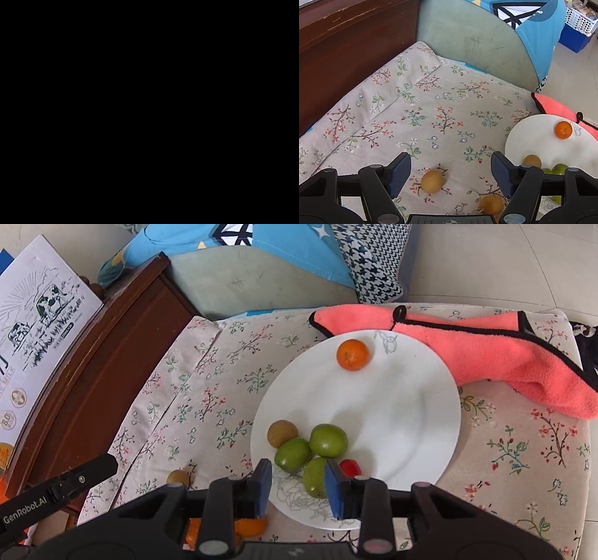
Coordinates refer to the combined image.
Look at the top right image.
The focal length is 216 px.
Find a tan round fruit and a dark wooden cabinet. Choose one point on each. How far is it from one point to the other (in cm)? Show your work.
Tan round fruit: at (433, 181), depth ≈ 24.9 cm
Dark wooden cabinet: at (316, 43), depth ≈ 22.4 cm
Gap in the image plane ≈ 22.5 cm
Depth gap = 24.9 - 22.4 = 2.5 cm
Distance = sqrt(gap in the image plane^2 + depth gap^2) = sqrt(22.5^2 + 2.5^2) = 22.6 cm
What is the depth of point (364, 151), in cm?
28.5
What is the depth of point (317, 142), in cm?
24.7
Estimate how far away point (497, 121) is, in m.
0.377
